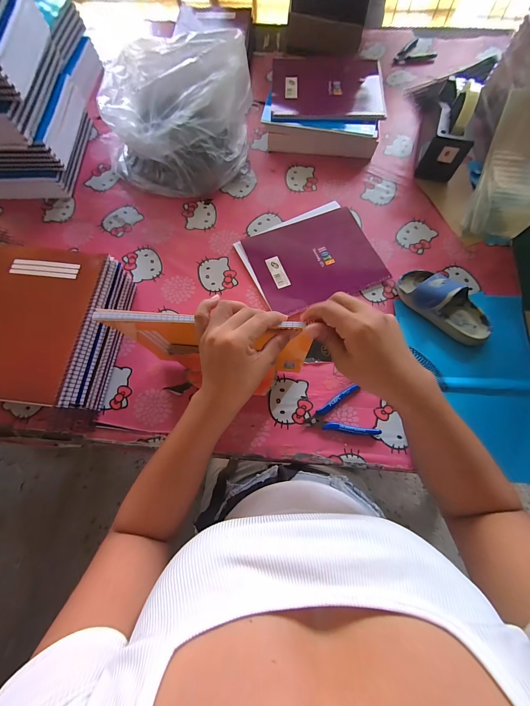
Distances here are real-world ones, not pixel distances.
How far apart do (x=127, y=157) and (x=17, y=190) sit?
0.832 feet

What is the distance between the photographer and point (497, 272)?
21.30 inches

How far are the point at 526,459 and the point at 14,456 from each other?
6.089 feet

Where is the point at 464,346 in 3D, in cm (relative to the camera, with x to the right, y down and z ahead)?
(34.3, -1.2, 47.0)

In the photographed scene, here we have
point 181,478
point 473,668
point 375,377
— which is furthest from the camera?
point 181,478

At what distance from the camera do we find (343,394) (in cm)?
46.4

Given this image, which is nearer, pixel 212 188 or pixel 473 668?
pixel 473 668

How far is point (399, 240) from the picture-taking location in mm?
580

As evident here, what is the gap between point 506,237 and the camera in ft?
1.899

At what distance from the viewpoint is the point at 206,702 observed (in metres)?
0.134

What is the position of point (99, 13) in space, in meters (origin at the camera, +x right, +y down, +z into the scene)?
(-0.734, -1.507, 1.212)

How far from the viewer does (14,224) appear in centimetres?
60.4

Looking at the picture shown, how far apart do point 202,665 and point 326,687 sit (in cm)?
6.5

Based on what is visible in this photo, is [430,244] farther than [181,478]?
Yes

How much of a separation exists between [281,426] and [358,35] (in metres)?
1.037

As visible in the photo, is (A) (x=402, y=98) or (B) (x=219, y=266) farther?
(A) (x=402, y=98)

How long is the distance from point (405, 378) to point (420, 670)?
184 millimetres

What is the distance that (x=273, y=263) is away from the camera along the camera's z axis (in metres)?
0.557

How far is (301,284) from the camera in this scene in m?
0.542

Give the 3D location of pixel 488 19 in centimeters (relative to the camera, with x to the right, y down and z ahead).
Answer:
(96.1, -143.3, 117.3)

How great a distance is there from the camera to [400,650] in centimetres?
15.2

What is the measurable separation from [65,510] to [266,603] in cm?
152.1

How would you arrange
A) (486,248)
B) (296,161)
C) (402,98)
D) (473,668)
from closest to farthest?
1. (473,668)
2. (486,248)
3. (296,161)
4. (402,98)
